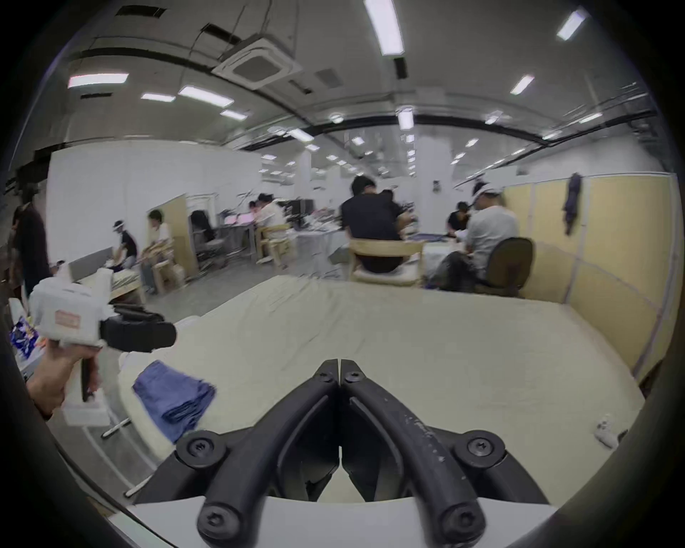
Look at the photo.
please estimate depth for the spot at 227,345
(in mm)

Depth: 634 mm.

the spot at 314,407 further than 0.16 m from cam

no

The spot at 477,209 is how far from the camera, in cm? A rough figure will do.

Somewhere near 136 cm.

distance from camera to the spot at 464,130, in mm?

About 4855 mm from the camera.

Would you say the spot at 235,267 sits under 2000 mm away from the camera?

no

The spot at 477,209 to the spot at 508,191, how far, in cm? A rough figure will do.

Roughly 171 cm.

